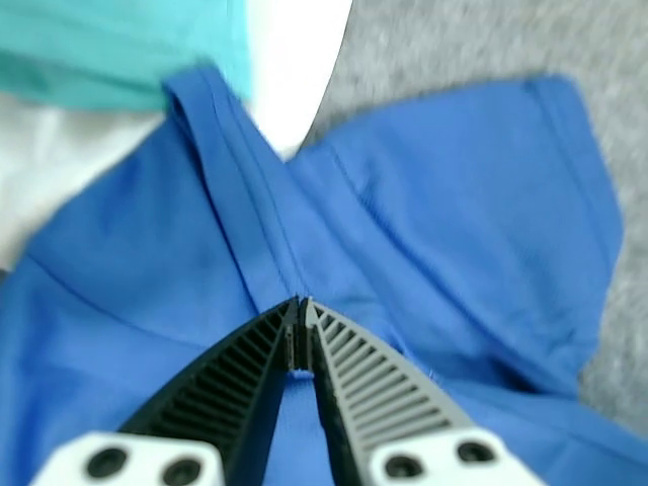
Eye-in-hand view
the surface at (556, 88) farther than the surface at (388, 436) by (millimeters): 105
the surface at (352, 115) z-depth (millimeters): 173
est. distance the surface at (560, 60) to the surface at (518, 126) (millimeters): 40
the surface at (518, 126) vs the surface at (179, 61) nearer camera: surface at (179, 61)
